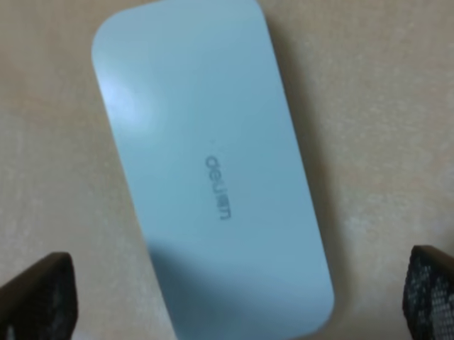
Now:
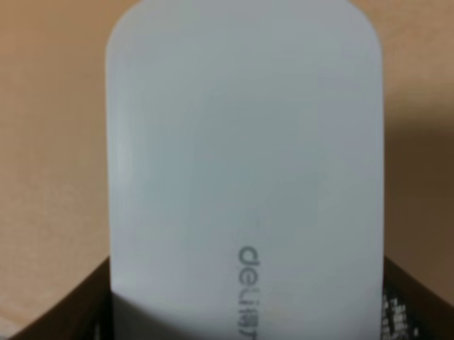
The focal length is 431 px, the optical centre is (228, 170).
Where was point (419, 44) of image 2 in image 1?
[68, 171]
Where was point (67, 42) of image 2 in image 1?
out of view
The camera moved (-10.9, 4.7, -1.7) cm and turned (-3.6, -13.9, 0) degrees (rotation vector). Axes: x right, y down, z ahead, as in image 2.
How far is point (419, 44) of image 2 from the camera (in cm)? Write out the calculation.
Match in image 1: (68, 171)
Lens distortion: small
Without the rotation = (68, 171) rotated by (3.6, 13.9, 0) degrees = (179, 144)
Shift in x = 179 − 419 = -240 px
Pixels from centre = 179 − 228 = -49 px
Depth = (focal length × move right − pixels from centre × move ahead) ÷ shift = (431 × (-10.9) − (-49) × (-1.7)) ÷ (-240) = (-4697.9 − 83.3) ÷ (-240) = -4781.2 ÷ (-240) = 19.9 cm
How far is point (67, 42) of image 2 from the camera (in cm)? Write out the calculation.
Match in image 1: out of view, so can't triangulate
Estimated depth ≈ 23.5 cm
